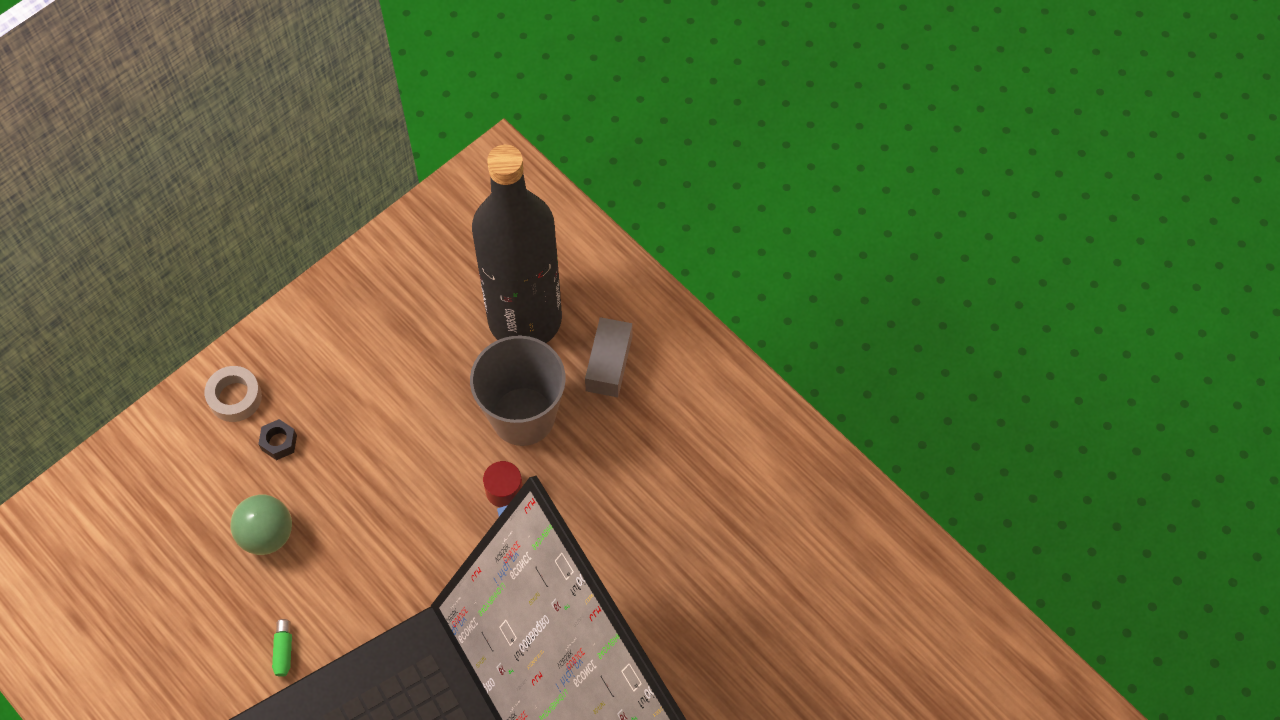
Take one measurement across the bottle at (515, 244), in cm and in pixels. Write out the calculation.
Physical size: about 7.3 cm
Endpoints: (475, 248), (555, 241)
Apparent size = sqrt((555 - 475)^2 + (248 - 241)^2) = 80 px
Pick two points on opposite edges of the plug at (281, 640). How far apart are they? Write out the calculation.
Physical size: about 5.2 cm
Endpoints: (280, 675), (283, 619)
Apparent size = sqrt((283 - 280)^2 + (675 - 619)^2) = 56 px
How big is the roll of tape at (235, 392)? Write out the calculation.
Physical size: about 5.1 cm
Endpoints: (209, 406), (256, 382)
Apparent size = sqrt((256 - 209)^2 + (406 - 382)^2) = 53 px
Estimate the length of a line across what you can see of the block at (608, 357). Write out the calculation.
Physical size: about 7.5 cm
Endpoints: (600, 393), (617, 321)
Apparent size = sqrt((617 - 600)^2 + (393 - 321)^2) = 74 px
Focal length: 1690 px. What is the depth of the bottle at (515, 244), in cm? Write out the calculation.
Depth = focal length * physical size / apparent size = 1690 * 7.3 / 80 = 154.2 cm
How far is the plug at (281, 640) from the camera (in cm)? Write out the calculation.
Depth = focal length * physical size / apparent size = 1690 * 5.2 / 56 = 156.9 cm
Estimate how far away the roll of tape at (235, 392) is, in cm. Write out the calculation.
Depth = focal length * physical size / apparent size = 1690 * 5.1 / 53 = 162.6 cm
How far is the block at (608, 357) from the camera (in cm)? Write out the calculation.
Depth = focal length * physical size / apparent size = 1690 * 7.5 / 74 = 171.3 cm
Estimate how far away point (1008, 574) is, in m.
2.320
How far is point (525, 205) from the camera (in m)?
1.502
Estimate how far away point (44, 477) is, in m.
1.642
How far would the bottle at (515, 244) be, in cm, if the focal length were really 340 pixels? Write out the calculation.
Depth = focal length * physical size / apparent size = 340 * 7.3 / 80 = 31.0 cm
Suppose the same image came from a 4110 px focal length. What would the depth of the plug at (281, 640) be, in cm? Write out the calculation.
Depth = focal length * physical size / apparent size = 4110 * 5.2 / 56 = 381.6 cm
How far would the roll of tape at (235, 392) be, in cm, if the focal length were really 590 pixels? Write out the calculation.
Depth = focal length * physical size / apparent size = 590 * 5.1 / 53 = 56.8 cm
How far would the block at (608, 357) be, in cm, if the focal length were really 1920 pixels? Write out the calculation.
Depth = focal length * physical size / apparent size = 1920 * 7.5 / 74 = 194.6 cm
